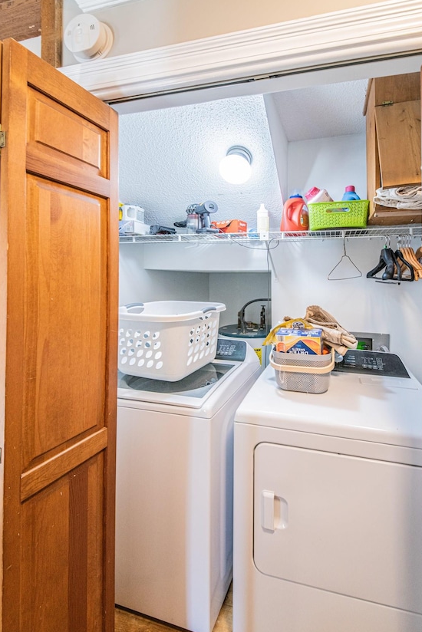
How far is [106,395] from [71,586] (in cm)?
55

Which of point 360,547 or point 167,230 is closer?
point 360,547

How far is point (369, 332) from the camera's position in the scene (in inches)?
89.1

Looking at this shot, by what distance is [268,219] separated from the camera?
2178 millimetres

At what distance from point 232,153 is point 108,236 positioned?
118 centimetres

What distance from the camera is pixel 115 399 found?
122 centimetres

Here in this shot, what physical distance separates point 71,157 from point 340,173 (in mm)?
1827

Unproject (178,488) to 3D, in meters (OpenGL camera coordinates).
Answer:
(-0.13, -0.70, -1.46)

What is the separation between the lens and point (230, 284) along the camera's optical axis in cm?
332

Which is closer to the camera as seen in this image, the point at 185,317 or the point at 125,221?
the point at 185,317

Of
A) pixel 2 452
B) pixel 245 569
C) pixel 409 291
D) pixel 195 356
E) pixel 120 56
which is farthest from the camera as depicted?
pixel 409 291

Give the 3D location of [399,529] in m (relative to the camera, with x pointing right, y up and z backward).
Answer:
(0.62, -0.71, -1.20)

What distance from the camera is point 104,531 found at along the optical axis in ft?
3.89

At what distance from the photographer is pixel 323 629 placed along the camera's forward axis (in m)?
1.29

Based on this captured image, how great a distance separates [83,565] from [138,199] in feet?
7.03

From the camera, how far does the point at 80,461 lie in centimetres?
106

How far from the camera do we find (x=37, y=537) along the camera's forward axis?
91cm

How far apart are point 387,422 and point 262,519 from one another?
58cm

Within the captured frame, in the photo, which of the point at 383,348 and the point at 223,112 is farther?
the point at 383,348

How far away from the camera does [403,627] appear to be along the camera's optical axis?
1.20 meters

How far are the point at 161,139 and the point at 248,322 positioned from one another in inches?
62.7

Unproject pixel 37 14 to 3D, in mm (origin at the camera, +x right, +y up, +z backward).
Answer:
(-612, 1061, -1311)

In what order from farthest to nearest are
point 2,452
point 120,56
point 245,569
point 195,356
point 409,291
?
point 409,291
point 195,356
point 245,569
point 120,56
point 2,452
